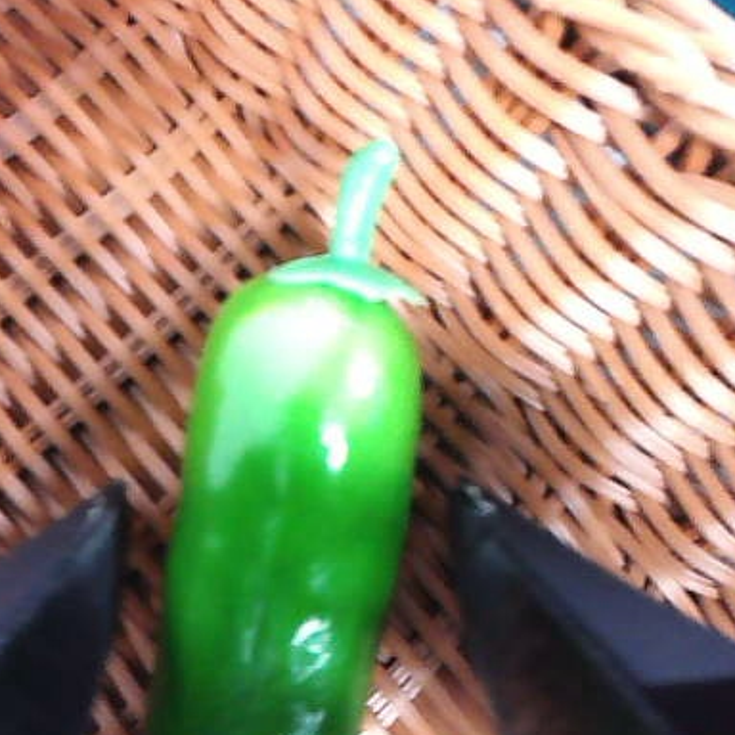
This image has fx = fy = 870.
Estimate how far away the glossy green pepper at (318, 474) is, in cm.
11.8
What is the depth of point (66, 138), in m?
0.152
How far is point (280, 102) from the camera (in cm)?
14.5
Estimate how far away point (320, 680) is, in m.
0.110
